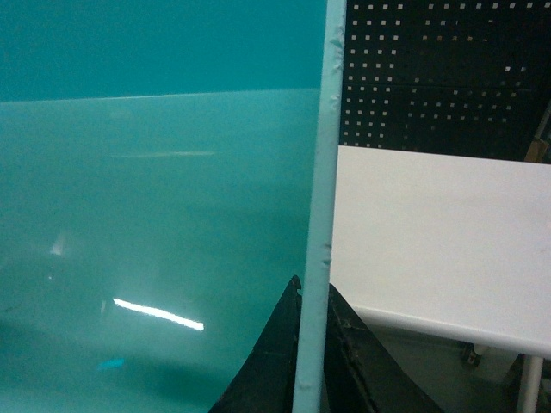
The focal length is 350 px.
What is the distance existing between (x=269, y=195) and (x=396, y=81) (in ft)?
2.49

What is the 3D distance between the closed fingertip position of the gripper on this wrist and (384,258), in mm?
379

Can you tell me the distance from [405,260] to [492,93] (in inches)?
22.61

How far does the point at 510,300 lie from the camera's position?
1.328 feet

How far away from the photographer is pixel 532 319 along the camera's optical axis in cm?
38.5

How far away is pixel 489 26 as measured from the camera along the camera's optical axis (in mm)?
713

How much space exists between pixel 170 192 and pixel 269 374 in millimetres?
132

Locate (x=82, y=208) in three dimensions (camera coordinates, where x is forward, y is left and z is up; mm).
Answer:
(187, 109, 3)

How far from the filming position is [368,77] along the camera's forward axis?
813 millimetres

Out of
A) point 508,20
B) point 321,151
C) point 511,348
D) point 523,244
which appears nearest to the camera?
point 321,151

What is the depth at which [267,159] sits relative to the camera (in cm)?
17.2

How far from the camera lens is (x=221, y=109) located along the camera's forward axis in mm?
183

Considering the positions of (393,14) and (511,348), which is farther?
(393,14)

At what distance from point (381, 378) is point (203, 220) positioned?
12.4 centimetres

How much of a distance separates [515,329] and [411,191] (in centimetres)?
25.4

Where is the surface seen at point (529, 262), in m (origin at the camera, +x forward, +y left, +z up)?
(0.447, -0.322, -0.065)

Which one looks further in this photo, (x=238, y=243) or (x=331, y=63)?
(x=238, y=243)

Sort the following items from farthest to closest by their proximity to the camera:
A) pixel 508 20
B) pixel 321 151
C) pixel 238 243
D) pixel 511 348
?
pixel 508 20 > pixel 511 348 > pixel 238 243 > pixel 321 151

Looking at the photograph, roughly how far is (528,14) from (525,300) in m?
0.62

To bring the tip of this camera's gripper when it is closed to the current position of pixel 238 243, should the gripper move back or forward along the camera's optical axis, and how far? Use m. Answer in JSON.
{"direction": "forward", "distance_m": 0.064}

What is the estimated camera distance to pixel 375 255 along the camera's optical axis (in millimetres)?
461

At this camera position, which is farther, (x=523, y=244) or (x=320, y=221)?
(x=523, y=244)

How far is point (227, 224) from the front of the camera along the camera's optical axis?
0.551 ft

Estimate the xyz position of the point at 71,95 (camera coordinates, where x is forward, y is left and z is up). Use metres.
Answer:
(0.206, 0.127, 0.071)

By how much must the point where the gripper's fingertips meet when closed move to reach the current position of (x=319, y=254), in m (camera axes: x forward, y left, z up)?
(-0.029, 0.001, 0.014)

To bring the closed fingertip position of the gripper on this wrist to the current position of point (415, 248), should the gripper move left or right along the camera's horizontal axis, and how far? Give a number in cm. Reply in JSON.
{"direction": "right", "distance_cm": 17.4}

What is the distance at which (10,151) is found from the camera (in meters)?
0.20
